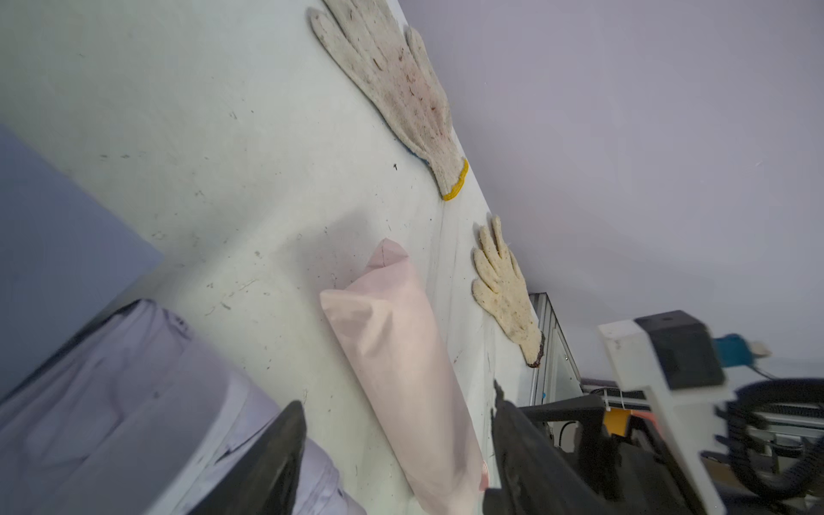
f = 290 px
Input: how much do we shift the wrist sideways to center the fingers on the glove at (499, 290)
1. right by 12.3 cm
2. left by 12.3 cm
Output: 1
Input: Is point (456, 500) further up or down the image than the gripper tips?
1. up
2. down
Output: 2
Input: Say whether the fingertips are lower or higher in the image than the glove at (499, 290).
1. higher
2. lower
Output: 2
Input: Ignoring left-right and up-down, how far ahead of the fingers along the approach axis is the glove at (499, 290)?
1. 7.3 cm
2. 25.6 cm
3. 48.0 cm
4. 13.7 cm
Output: 2
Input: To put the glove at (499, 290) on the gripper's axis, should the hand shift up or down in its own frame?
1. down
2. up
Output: 1
